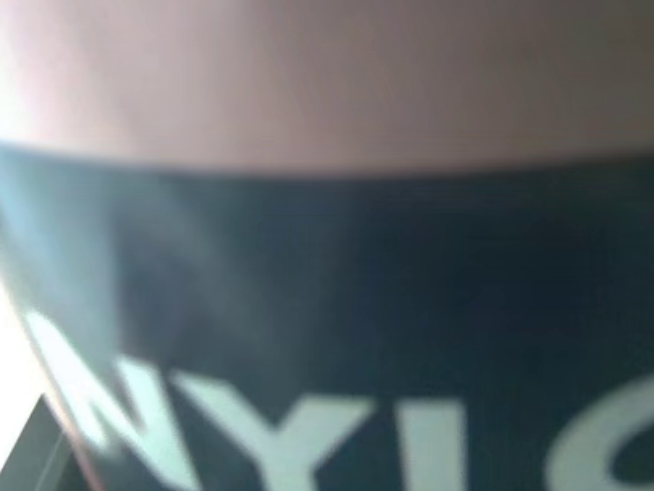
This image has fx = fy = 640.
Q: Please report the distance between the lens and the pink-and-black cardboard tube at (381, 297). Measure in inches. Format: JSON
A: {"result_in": 2.6}
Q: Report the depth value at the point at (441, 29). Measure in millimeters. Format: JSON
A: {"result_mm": 53}
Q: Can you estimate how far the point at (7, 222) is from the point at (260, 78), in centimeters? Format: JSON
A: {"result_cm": 4.3}
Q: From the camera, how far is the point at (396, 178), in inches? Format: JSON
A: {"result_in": 2.4}
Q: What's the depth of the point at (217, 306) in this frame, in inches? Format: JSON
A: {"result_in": 2.8}
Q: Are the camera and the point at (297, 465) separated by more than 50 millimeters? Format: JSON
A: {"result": true}
